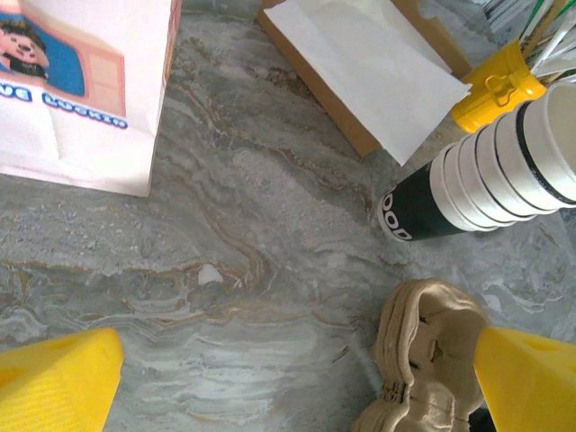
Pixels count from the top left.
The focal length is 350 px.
Estimate the paper cup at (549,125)'s position minus the fingertip point, component-wise along the camera axes x right, y down, z forward, in inches. -> (6.7, -3.8, 5.5)
